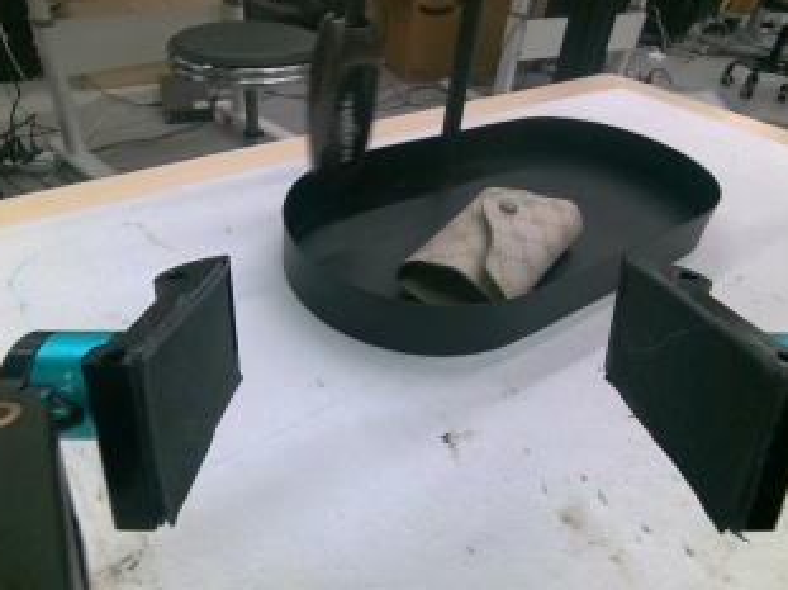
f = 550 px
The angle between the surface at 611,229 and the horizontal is 0°.
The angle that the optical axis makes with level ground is 38°.
